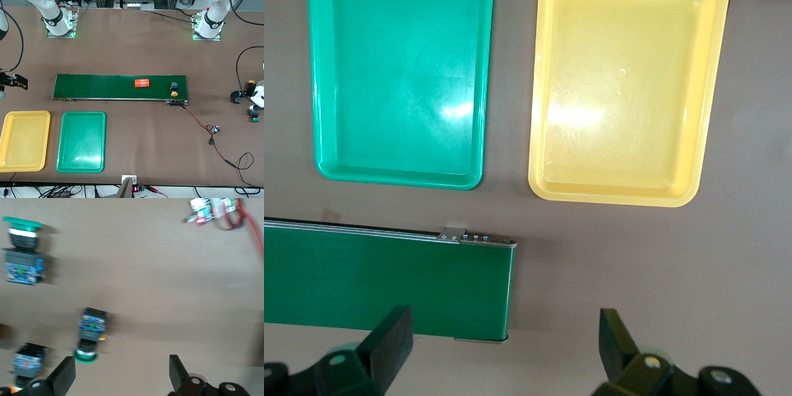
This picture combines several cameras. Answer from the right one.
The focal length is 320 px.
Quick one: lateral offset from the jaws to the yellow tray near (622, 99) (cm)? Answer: 15.8 cm right.
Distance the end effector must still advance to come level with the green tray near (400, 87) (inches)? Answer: Approx. 13.6 in.
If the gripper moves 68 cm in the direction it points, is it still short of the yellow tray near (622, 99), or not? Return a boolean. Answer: False
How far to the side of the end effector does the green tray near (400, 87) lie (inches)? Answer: 7.2 in left.
